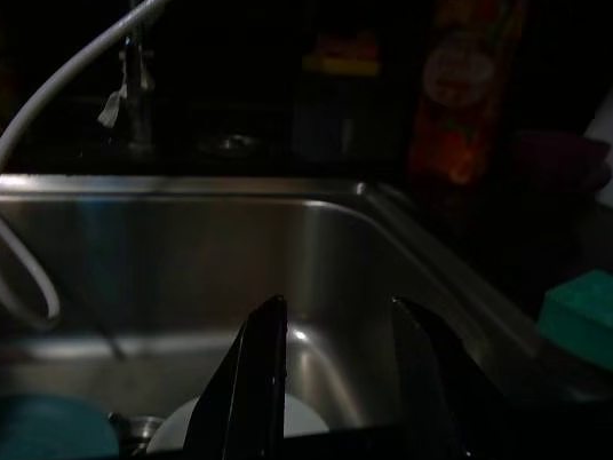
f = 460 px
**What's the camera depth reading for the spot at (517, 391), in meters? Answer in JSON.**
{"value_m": 0.270}

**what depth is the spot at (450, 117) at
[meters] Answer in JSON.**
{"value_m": 0.500}

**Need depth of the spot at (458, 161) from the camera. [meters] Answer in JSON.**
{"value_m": 0.508}

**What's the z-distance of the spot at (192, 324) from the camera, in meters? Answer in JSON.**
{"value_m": 0.548}

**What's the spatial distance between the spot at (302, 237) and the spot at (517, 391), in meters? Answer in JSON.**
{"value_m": 0.313}

